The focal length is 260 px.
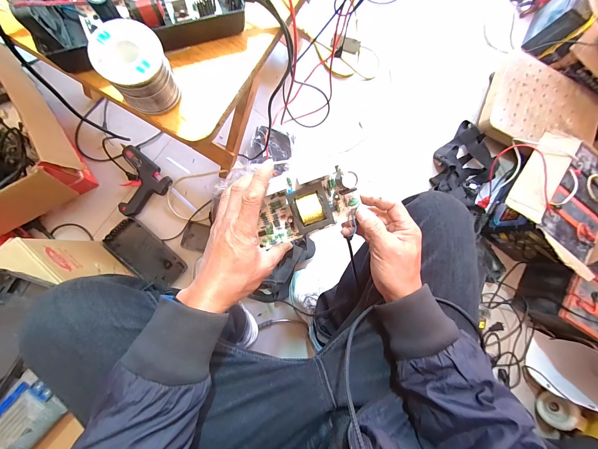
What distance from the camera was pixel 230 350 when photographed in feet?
1.173

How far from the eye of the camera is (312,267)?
797 mm

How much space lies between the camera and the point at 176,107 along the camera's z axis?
0.255 metres

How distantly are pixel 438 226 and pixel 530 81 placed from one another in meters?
0.877

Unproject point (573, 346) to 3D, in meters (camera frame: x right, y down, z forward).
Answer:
(1.008, 0.446, 0.935)

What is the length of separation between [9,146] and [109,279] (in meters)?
0.640

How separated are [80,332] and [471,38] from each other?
1.388 meters

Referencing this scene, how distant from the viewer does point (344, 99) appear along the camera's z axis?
2.857 ft

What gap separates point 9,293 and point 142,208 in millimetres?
361

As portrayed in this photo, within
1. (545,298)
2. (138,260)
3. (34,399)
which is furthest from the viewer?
(545,298)

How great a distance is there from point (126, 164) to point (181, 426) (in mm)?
710

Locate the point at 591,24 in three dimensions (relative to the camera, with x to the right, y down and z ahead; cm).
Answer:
(89.8, -61.2, 78.1)

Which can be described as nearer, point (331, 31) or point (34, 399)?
point (34, 399)

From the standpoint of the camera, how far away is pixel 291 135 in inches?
30.89

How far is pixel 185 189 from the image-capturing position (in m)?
0.770

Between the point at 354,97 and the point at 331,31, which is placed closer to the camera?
the point at 331,31

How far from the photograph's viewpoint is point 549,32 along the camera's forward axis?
888mm

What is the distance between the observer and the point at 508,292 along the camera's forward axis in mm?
905

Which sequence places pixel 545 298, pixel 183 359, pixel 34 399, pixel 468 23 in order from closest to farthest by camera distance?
pixel 183 359
pixel 34 399
pixel 545 298
pixel 468 23

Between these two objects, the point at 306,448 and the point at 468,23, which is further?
the point at 468,23

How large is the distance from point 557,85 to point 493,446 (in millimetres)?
1146

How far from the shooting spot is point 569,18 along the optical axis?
83.6 cm

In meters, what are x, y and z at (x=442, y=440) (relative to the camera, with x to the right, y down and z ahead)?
(0.160, 0.240, 0.283)
